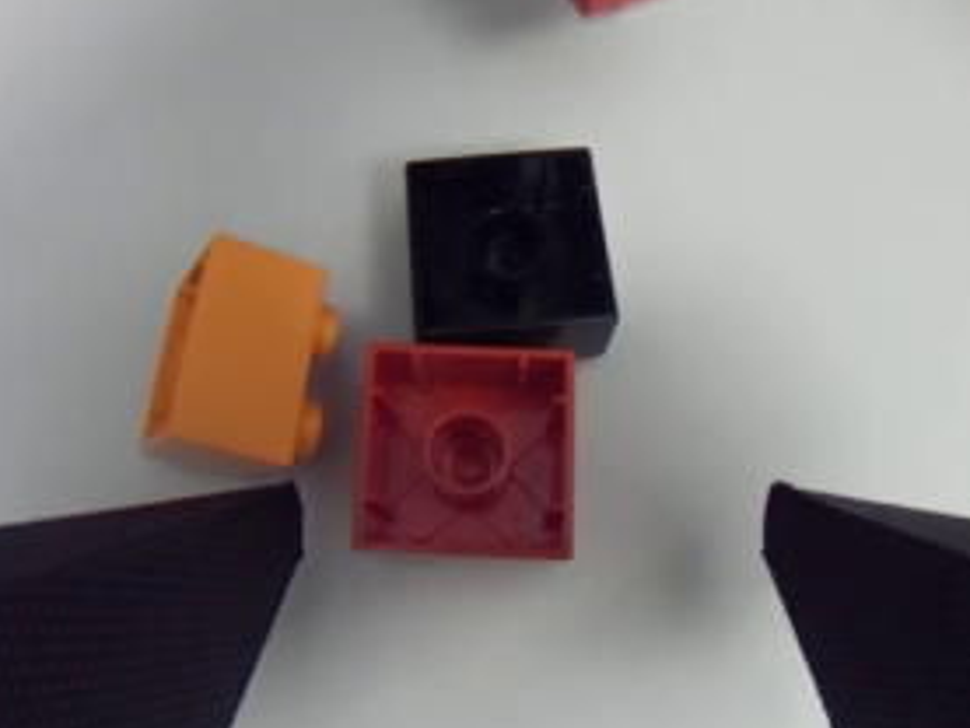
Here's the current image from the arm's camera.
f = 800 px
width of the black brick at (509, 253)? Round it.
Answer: approximately 0.03 m
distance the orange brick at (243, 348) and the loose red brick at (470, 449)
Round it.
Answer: approximately 0.04 m
